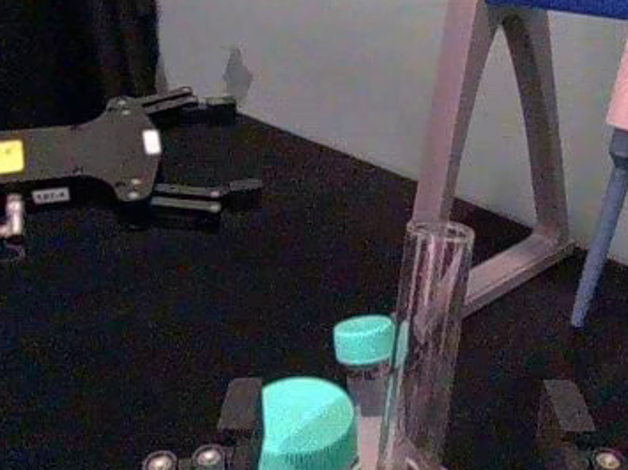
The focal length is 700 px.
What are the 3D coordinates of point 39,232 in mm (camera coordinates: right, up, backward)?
(-234, 3, -619)

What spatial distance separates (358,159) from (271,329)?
0.304 meters

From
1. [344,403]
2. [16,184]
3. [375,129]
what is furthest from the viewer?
[375,129]

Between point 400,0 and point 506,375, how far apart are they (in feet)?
1.167

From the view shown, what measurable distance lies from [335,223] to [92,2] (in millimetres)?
569

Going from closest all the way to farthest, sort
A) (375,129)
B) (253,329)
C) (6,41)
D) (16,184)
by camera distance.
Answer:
(16,184) < (253,329) < (375,129) < (6,41)

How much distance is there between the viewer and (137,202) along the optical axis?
1.236 ft

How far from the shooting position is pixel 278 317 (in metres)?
0.477

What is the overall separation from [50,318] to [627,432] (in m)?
0.373

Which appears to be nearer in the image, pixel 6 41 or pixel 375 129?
pixel 375 129

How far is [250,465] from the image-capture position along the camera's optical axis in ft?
0.482

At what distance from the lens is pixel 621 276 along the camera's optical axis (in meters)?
0.486

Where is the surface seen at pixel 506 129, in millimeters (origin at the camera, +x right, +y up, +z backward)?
(158, 86, -556)

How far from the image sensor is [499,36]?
1.729 ft

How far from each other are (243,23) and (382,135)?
253mm

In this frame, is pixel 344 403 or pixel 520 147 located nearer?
pixel 344 403

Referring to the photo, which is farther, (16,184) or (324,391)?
(16,184)

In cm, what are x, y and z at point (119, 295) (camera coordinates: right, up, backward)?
(-13.8, -4.3, -51.7)

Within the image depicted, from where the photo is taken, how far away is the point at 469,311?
460 millimetres

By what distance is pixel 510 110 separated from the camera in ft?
1.794

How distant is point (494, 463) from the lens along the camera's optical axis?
35.1cm

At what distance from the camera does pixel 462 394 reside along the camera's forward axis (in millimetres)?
396

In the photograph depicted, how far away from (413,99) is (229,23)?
1.044ft
